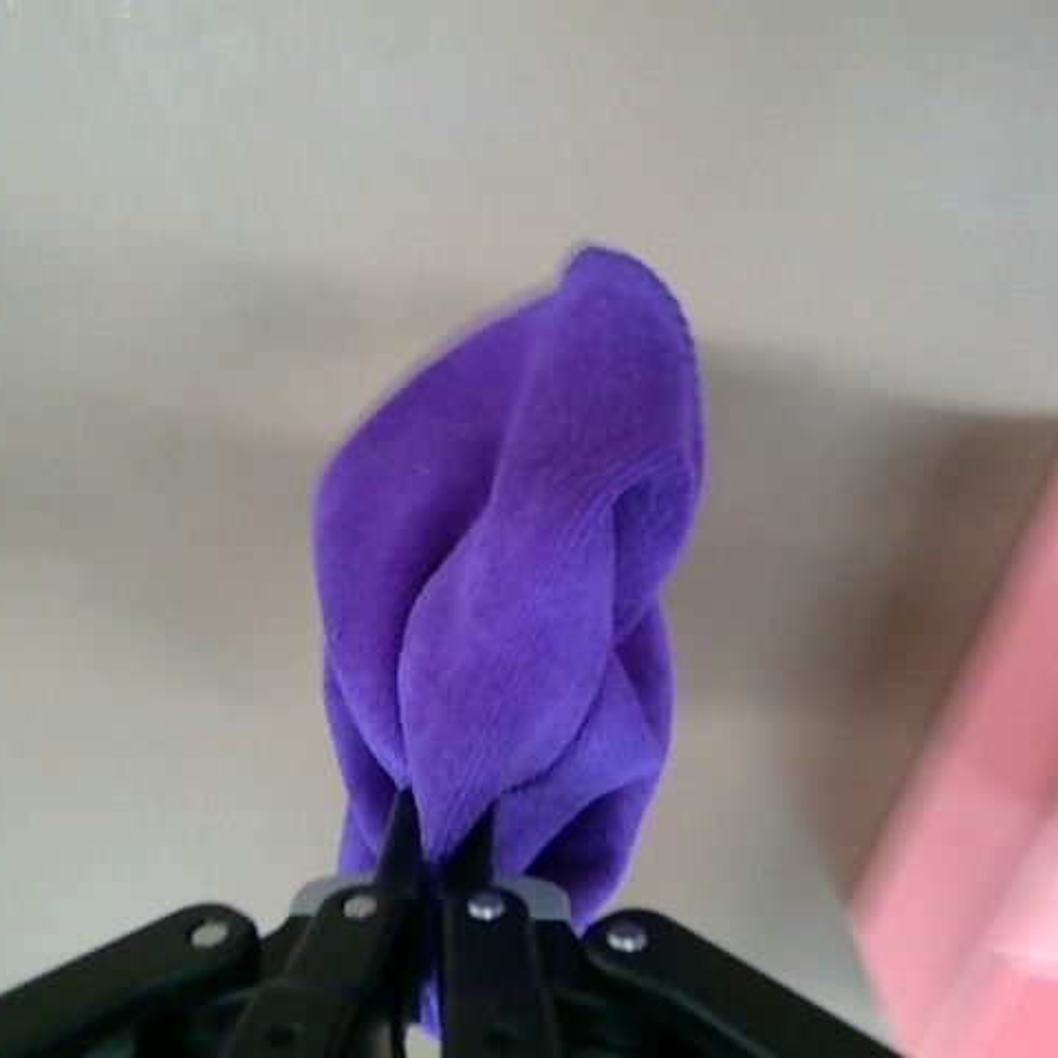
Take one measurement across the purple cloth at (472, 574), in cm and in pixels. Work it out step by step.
Real span ≈ 6.6 cm
Endpoints: (316, 556), (655, 595)
Span in the image = √((655 − 316)² + (595 − 556)²) = 341 px
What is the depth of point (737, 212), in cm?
33.8
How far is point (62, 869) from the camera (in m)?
0.463
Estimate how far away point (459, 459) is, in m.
0.169
